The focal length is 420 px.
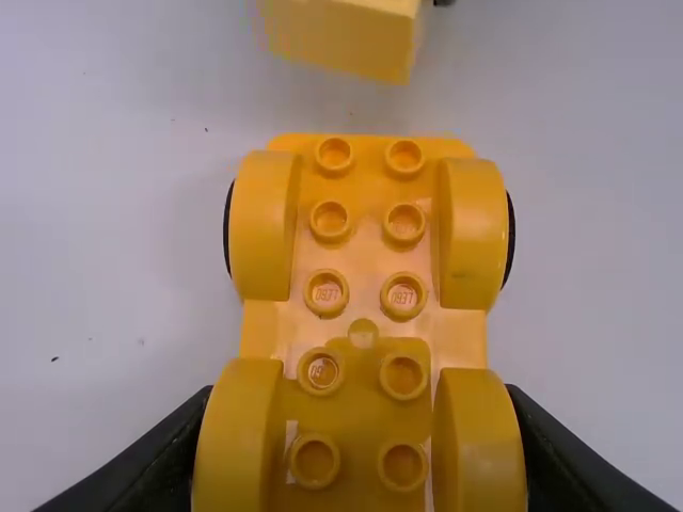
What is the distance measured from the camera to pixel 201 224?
0.117 meters

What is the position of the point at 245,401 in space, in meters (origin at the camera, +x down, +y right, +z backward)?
(0.025, -0.018, -0.073)

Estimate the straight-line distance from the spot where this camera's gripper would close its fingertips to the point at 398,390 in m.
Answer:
0.018

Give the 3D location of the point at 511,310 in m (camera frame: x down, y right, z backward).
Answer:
(0.013, 0.042, -0.107)

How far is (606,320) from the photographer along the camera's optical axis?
0.348 ft

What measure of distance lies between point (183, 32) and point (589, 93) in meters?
0.130

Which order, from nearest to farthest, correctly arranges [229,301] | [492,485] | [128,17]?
[492,485], [229,301], [128,17]

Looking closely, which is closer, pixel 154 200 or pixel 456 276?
pixel 456 276

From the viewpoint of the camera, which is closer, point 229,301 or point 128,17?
point 229,301

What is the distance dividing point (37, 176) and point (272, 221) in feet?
0.290

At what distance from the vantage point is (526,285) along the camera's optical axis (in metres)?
0.109

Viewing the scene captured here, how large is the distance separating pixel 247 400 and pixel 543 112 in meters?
0.114

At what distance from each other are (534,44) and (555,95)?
0.76 inches

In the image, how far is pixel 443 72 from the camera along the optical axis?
0.128 metres

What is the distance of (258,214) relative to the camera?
8.3 cm

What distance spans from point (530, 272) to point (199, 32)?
0.416ft

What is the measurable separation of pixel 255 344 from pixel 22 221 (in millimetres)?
86

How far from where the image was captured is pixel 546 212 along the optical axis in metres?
0.114

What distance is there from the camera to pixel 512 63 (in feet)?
0.420

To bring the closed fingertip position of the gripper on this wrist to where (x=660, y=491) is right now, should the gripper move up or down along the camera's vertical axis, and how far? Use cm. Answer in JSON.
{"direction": "down", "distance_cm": 1.9}

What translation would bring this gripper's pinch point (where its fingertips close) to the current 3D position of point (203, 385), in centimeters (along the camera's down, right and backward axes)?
(-0.3, -3.8, -1.0)

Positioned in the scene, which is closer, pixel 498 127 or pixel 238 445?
pixel 238 445

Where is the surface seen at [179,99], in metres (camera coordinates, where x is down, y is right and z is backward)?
(-0.050, -0.053, -0.128)

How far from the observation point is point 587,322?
10.6cm

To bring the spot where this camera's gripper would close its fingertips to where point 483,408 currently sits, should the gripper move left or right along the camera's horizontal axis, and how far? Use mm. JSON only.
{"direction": "right", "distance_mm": 23}

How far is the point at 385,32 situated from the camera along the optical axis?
0.082 meters

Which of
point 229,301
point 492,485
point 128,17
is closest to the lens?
point 492,485
